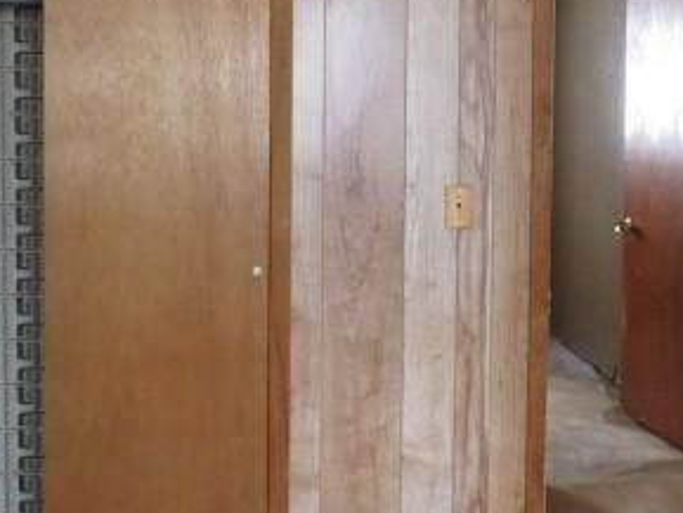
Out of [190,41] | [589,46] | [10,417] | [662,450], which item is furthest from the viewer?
[589,46]

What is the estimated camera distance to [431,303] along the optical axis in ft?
9.44

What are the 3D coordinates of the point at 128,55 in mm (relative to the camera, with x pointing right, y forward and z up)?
(-548, 2718, 518)

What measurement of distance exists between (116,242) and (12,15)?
99cm

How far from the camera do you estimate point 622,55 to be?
17.3 ft

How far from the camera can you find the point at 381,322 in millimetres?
2871

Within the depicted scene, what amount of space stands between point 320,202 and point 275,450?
26.0 inches

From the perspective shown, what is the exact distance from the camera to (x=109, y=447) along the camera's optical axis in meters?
2.86

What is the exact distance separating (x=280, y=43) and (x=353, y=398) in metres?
0.96

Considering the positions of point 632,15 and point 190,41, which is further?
point 632,15

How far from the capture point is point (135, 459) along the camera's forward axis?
2873mm

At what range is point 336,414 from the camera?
114 inches

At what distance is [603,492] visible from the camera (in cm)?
397

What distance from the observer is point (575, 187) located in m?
5.99

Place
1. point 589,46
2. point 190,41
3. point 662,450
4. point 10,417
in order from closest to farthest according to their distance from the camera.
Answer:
point 190,41
point 10,417
point 662,450
point 589,46

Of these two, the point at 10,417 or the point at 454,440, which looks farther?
the point at 10,417

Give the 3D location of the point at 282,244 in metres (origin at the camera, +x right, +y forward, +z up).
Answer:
(-0.15, 2.79, 0.03)

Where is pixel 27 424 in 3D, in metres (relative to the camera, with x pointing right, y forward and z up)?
(-1.00, 3.51, -0.53)

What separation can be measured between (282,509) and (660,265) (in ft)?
7.38

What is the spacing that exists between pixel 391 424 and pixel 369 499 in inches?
8.3

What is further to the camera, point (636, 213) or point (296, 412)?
point (636, 213)

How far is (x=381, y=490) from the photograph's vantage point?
2.94 meters

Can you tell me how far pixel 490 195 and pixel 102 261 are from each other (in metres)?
1.03
